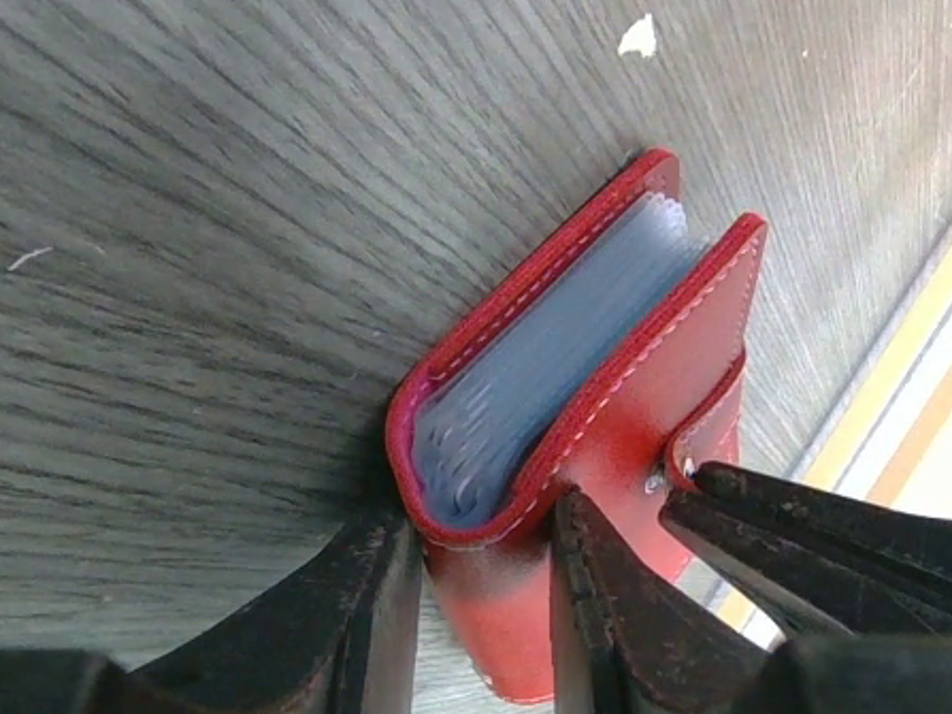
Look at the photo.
**Question:** Along the approach direction, how far is the small red leather card holder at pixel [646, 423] past the fingertips? Measure in centimeters.
**Answer:** 1.0 centimetres

**Question:** Is the small red leather card holder within 4.3 centimetres of the gripper's line of approach?
**Answer:** yes

